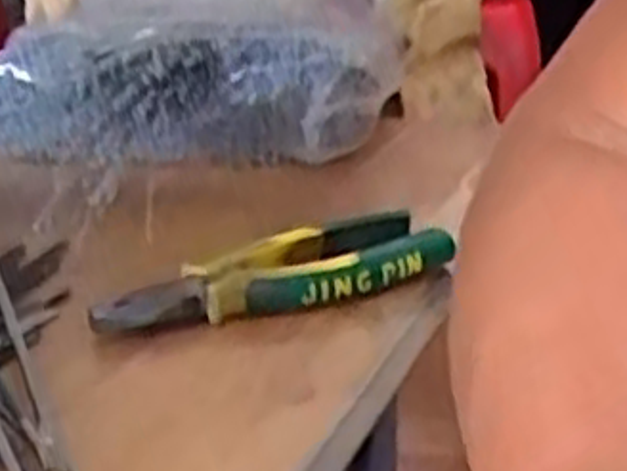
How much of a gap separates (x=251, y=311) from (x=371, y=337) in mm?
50

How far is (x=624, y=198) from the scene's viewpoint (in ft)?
0.986

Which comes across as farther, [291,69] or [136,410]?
[291,69]

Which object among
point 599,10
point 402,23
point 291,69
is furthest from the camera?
point 402,23

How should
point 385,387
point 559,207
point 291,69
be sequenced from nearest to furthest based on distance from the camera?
1. point 559,207
2. point 385,387
3. point 291,69

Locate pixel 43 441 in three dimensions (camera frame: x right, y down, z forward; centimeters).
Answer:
(-8.5, 6.4, 38.3)

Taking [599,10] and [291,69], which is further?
[291,69]

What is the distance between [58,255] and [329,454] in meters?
0.194

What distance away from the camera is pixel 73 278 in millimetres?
537

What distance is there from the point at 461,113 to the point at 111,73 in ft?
0.947

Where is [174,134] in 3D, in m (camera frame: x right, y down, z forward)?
(-0.073, -0.053, 0.652)

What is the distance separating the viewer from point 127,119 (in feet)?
1.961

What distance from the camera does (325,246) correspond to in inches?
21.75

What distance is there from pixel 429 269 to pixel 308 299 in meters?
0.062

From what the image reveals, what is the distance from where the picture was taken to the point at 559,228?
29.1 centimetres

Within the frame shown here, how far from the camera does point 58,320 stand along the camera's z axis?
0.504 metres

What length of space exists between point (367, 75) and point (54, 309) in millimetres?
238

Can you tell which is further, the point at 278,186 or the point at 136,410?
the point at 278,186

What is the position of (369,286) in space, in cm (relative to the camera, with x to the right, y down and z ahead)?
(2.3, 2.1, 51.8)

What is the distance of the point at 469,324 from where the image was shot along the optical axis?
0.281 meters

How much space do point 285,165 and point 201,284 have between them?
0.188 metres

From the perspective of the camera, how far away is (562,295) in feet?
0.918

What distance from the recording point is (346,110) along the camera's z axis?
2.144 ft
